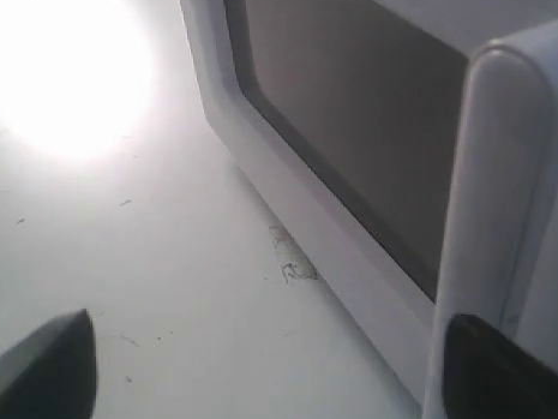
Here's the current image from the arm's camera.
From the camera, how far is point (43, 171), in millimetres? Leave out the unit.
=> 448
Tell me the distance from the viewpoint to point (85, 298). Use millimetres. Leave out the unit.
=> 366
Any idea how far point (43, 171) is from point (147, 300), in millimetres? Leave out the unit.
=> 154
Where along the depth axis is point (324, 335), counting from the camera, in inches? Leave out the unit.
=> 13.4
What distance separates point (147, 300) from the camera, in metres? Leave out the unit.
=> 0.364
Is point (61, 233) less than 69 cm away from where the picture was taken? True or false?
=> true
